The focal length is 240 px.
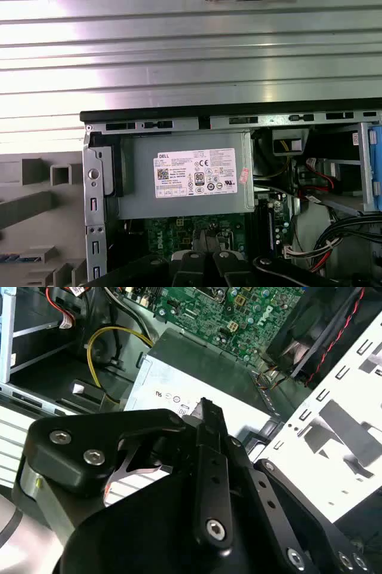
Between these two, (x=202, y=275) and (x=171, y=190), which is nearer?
(x=202, y=275)

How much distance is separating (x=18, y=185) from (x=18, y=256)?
0.105 metres

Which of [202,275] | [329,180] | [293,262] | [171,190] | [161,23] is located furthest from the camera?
[161,23]

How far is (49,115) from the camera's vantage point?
37.7 centimetres

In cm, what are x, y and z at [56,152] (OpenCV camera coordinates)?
(-21.1, 0.9, 37.1)

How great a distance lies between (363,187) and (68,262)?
40.1 centimetres

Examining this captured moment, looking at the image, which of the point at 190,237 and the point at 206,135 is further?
the point at 190,237

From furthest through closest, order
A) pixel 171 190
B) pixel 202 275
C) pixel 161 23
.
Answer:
pixel 161 23 → pixel 171 190 → pixel 202 275

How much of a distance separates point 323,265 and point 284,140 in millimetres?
206

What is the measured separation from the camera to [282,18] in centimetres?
38.9

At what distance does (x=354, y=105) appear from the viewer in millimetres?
217

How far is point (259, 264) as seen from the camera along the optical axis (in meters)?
0.111

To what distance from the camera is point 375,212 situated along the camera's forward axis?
0.224m

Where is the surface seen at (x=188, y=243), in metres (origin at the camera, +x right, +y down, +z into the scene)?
(-0.002, 0.146, 0.358)

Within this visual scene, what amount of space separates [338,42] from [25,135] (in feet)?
1.754

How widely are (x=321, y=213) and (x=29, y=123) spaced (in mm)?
494

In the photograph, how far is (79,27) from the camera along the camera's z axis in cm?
38.2

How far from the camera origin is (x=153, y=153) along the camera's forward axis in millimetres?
222

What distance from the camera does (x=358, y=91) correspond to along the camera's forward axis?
0.389 metres

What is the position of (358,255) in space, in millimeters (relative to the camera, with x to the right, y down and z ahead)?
(272, 175, 378)

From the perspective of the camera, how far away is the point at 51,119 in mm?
377

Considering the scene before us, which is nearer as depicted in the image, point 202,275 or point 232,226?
point 202,275

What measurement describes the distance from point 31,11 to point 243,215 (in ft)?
1.548
